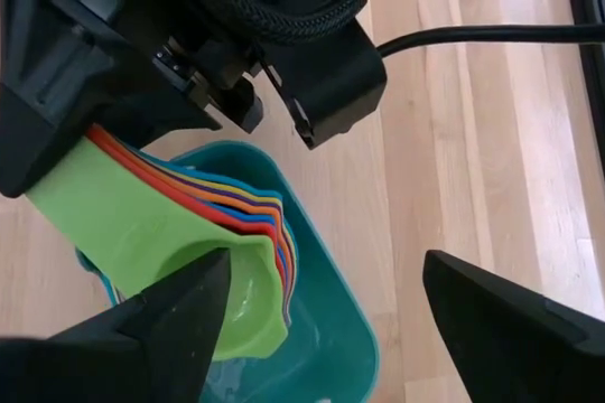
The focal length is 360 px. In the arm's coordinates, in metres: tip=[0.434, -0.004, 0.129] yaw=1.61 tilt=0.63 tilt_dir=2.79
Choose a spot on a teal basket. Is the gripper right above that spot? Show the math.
Teal basket: at (323, 365)
Where the gripper would land: (256, 273)
Gap right in the picture ≈ 0.043 m
Gap up in the picture ≈ -0.057 m
Picture right, in the arm's axes = (cos(yaw), sin(yaw)) = (cos(1.61), sin(1.61)) = (-0.039, 0.999)
Picture up, in the arm's axes = (-sin(yaw), cos(yaw)) = (-0.999, -0.039)
Move = gap right × picture right + gap up × picture up = 0.043 × (-0.039, 0.999) + (-0.057) × (-0.999, -0.039) = (0.055, 0.045) m
Goal = tip + move = (0.434, -0.004) + (0.055, 0.045) = (0.489, 0.041) m
Length of the move = √(0.055² + 0.045²) = 0.071 m
Lined up (within 0.02 m)? 0.071 ≥ 0.02, so no
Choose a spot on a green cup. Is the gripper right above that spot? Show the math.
Green cup: at (136, 233)
Where the gripper would land: (256, 273)
Gap right in the picture ≈ -0.061 m
Gap up in the picture ≈ 0.011 m
Picture right, in the arm's axes = (cos(yaw), sin(yaw)) = (cos(1.61), sin(1.61)) = (-0.039, 0.999)
Picture up, in the arm's axes = (-sin(yaw), cos(yaw)) = (-0.999, -0.039)
Move = gap right × picture right + gap up × picture up = -0.061 × (-0.039, 0.999) + 0.011 × (-0.999, -0.039) = (-0.009, -0.061) m
Goal = tip + move = (0.434, -0.004) + (-0.009, -0.061) = (0.425, -0.065) m
Length of the move = √((-0.009)² + (-0.061)²) = 0.062 m
Lined up (within 0.02 m)? 0.062 ≥ 0.02, so no
